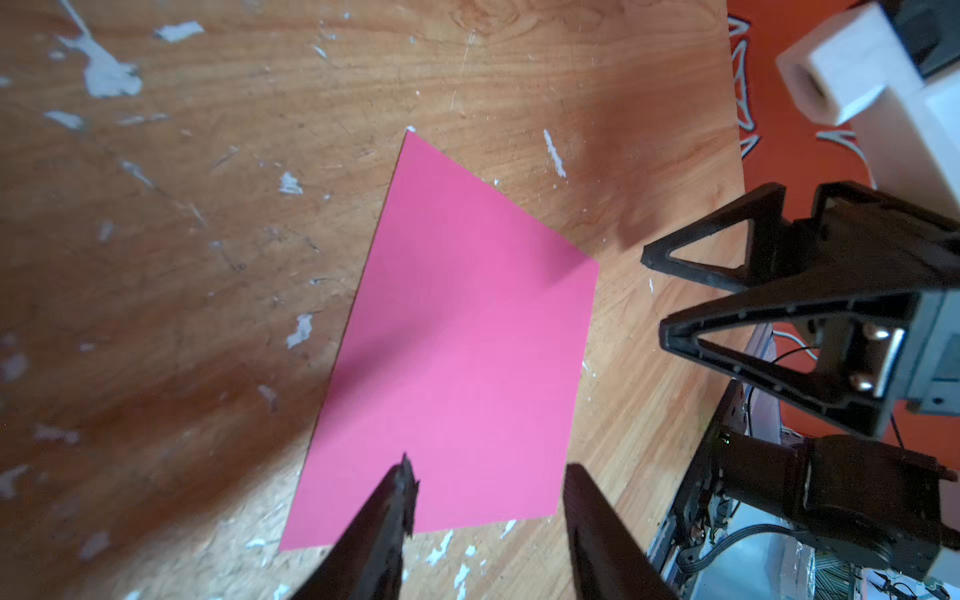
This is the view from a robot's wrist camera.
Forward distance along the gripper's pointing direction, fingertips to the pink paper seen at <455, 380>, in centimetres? Approx. 5.4 centimetres
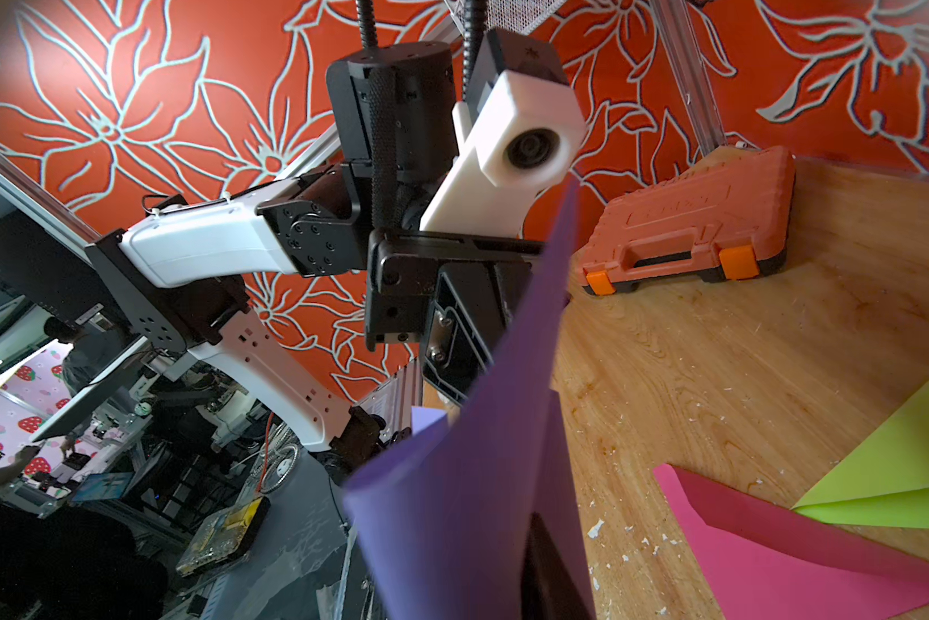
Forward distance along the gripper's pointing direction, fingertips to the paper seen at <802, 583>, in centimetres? Approx. 10.1 centimetres
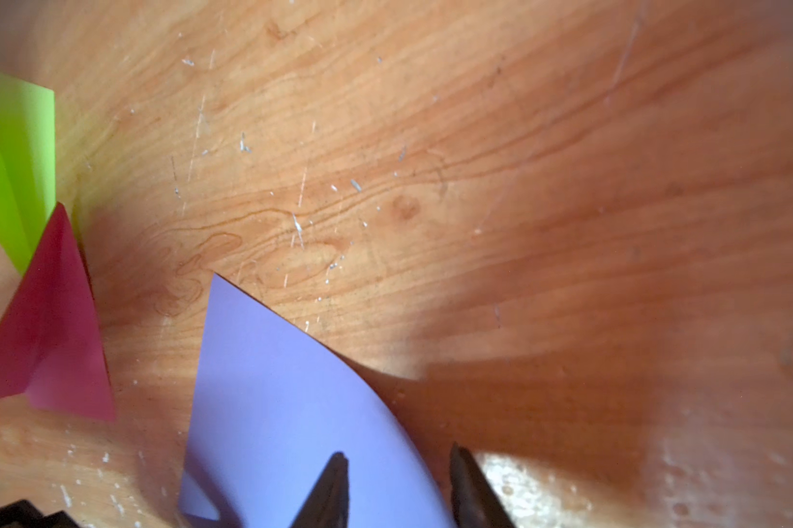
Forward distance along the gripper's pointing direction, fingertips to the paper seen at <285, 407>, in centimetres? Approx. 4.3 centimetres
